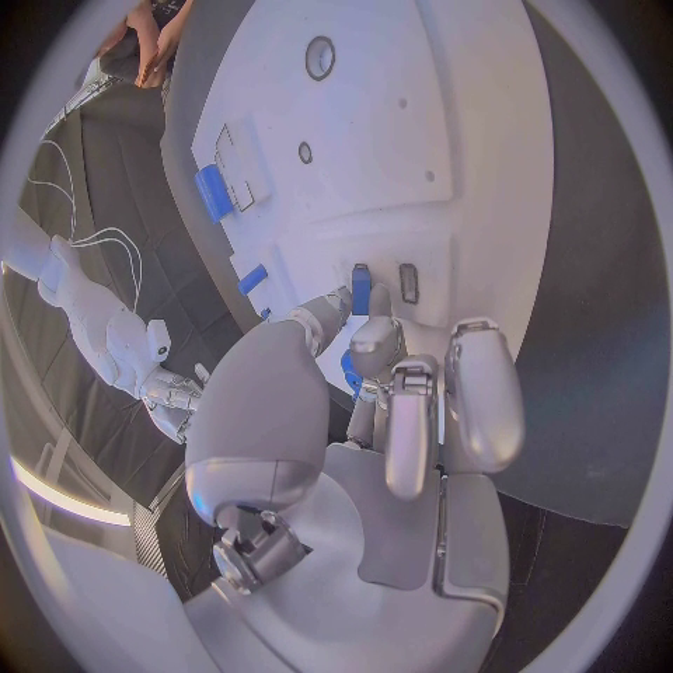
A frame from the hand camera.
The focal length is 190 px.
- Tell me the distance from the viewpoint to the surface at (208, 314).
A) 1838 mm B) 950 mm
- B) 950 mm
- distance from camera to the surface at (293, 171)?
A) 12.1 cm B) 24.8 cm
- A) 12.1 cm
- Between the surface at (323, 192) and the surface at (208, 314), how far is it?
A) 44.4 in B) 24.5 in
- A) 44.4 in
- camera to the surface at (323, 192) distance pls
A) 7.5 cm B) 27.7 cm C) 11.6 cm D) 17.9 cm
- C) 11.6 cm
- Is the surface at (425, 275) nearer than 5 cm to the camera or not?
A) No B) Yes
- A) No
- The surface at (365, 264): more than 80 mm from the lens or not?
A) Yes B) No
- A) Yes
